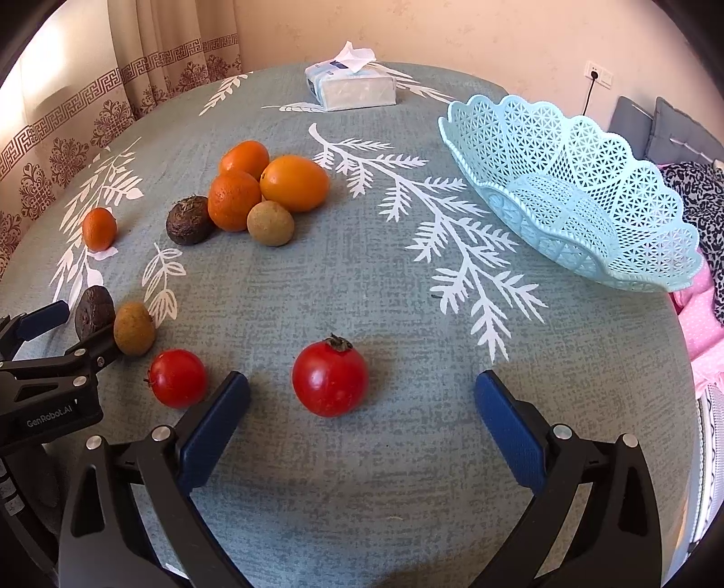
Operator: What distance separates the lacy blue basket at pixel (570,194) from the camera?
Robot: 6.8 in
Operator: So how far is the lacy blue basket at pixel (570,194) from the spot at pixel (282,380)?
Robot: 9.9 in
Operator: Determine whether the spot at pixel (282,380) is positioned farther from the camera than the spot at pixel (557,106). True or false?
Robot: false
